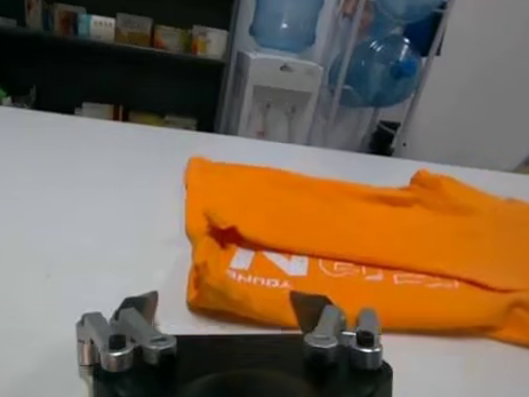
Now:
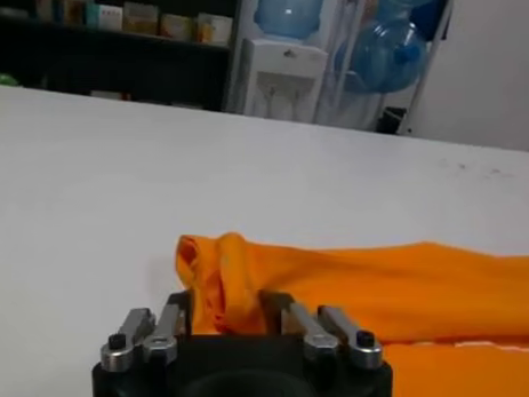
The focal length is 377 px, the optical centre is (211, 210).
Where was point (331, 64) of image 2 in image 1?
[326, 78]
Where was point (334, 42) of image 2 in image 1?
[328, 56]
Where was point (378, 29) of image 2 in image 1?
[374, 44]
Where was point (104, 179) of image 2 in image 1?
[106, 221]
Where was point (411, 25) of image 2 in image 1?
[406, 41]
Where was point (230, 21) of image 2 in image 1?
[225, 33]
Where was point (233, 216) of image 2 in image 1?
hidden
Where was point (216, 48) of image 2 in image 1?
[211, 61]
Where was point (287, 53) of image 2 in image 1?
[283, 67]
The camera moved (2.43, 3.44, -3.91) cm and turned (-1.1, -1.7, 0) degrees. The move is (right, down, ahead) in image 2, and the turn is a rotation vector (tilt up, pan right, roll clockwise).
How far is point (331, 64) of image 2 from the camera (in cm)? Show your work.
Same point in image 1: (326, 78)
Lens distortion: small
With the camera's turn undone = (326, 78) rotated by (1.1, 1.7, 0) degrees = (339, 69)
Disparity in x = 339 − 331 = 8 px, too small to triangulate
Estimated depth ≈ 168.2 cm
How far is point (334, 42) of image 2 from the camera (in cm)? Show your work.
Same point in image 1: (328, 56)
Lens distortion: small
With the camera's turn undone = (328, 56) rotated by (1.1, 1.7, 0) degrees = (341, 46)
Disparity in x = 341 − 334 = 7 px, too small to triangulate
Estimated depth ≈ 170.9 cm
